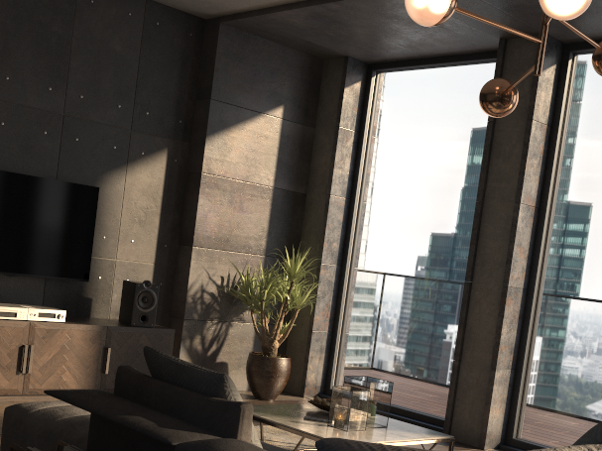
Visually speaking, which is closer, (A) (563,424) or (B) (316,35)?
(A) (563,424)

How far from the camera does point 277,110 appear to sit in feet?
25.3

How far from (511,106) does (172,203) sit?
3.55 metres

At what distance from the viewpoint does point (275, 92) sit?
7.68m

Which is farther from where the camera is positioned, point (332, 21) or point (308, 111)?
point (308, 111)

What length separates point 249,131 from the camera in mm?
7501

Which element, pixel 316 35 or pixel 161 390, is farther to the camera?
pixel 316 35

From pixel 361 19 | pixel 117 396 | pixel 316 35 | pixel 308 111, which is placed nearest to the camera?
pixel 117 396

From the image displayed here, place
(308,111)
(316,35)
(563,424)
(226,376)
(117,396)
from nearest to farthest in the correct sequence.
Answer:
(226,376) → (117,396) → (563,424) → (316,35) → (308,111)

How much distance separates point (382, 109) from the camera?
783 centimetres

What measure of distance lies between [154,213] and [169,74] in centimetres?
111

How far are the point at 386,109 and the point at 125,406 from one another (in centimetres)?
516

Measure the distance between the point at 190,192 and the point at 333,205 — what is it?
130cm

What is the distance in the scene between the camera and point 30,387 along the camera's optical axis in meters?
5.86

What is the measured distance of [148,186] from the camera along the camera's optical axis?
7.06 m

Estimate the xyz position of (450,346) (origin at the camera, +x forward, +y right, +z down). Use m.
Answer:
(6.97, 1.20, 0.97)

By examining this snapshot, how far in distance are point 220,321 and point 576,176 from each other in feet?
10.1

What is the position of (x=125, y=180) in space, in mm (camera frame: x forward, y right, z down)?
(6915, -1376, -346)

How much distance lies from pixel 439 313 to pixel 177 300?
2.16 metres

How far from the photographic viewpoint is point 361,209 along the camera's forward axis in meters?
7.86

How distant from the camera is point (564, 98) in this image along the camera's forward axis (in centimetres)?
654

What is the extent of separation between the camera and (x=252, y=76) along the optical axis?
7490 millimetres

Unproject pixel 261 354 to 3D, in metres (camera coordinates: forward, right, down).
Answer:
(7.35, -0.34, 1.09)
